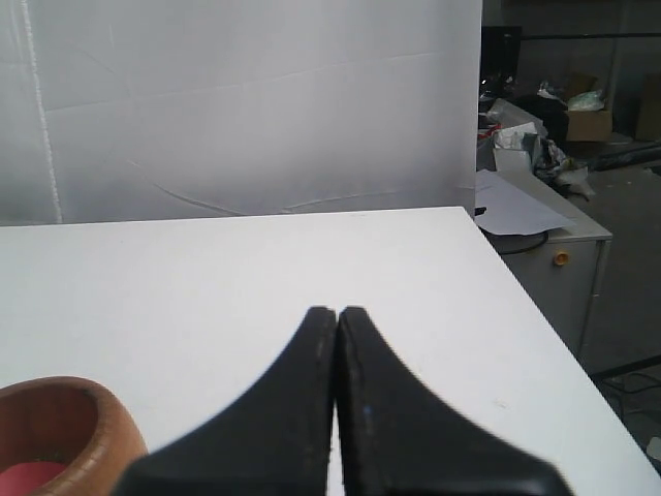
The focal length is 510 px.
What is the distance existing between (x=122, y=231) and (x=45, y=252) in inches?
3.64

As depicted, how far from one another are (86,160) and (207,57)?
9.55 inches

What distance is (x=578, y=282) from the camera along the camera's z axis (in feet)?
3.336

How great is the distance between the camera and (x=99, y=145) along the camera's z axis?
768mm

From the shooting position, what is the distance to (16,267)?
1.988 feet

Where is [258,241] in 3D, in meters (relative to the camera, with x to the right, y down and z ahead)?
(-0.090, 0.019, 0.650)

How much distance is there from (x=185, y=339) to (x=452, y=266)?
0.976 ft

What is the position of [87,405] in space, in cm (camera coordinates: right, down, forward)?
(-12.4, 9.2, 26.3)

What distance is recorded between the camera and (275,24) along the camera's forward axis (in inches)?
28.47

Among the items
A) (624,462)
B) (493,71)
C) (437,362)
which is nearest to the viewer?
(624,462)

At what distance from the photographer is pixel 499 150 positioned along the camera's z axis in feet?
5.365

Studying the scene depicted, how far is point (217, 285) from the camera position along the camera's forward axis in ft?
1.819

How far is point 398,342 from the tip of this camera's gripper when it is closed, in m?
0.347

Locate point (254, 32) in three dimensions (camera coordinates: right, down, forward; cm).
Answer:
(-10.6, -27.6, 72.7)

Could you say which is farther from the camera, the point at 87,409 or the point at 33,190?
the point at 33,190

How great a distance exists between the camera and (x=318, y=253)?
0.613m

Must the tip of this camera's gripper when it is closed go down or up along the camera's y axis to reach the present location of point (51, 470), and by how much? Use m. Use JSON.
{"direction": "down", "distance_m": 0.094}

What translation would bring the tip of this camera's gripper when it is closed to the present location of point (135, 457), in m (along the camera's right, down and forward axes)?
(-0.096, 0.079, 0.131)

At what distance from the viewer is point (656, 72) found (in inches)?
84.39

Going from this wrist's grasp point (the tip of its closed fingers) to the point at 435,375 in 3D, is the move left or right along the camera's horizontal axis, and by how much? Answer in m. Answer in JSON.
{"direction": "right", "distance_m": 0.084}

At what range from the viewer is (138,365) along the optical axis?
44.0cm

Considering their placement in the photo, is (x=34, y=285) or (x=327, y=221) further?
(x=327, y=221)

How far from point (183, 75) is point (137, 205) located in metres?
0.215

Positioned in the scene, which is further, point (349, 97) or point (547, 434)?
point (349, 97)

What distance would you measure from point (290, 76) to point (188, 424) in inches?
20.64

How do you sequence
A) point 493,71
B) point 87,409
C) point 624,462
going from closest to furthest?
point 87,409 < point 624,462 < point 493,71

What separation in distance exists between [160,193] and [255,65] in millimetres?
248
